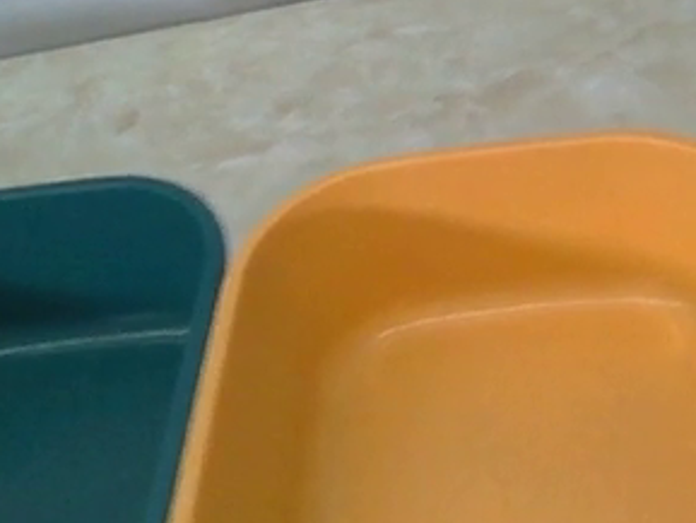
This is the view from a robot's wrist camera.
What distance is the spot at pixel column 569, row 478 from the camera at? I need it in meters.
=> 0.280 m.
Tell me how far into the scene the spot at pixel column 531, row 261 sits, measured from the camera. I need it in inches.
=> 12.7 in.
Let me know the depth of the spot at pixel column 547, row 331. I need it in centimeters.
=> 32.0 cm.
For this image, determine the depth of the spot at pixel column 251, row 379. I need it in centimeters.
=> 27.8 cm.
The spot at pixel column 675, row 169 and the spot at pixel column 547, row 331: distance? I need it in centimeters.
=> 7.2 cm.
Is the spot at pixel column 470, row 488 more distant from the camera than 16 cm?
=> Yes.
